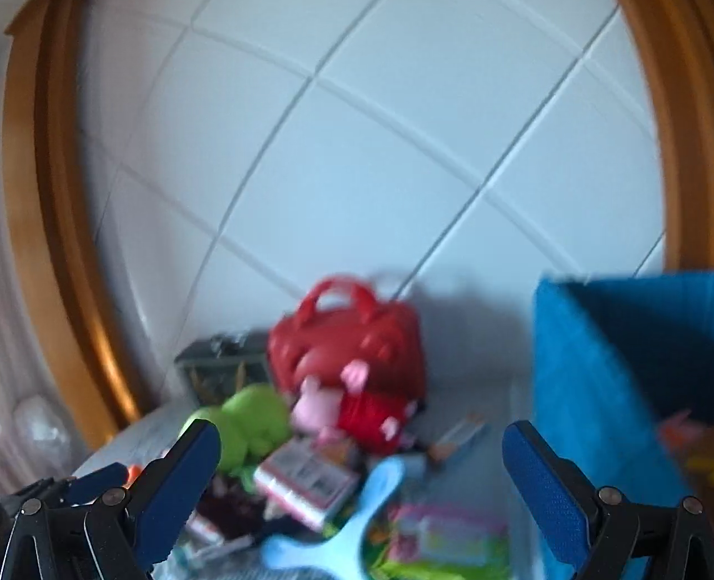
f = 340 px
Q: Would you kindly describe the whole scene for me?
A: A cluttered group of small, colourful items, including what look like toys, sits on a pale surface in front of a white wall with diagonal lines. A red case with a handle stands at the back, and an open blue container is on the right. Two dark gripper fingers with blue pads reach in from the bottom of the view.
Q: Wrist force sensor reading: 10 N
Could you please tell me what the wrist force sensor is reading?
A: The wrist force sensor is reading 10 N.
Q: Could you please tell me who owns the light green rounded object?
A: Sorry, the photo can't show that.
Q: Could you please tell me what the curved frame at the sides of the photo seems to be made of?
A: It seems to be made of wood.
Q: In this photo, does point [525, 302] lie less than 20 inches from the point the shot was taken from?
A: nope
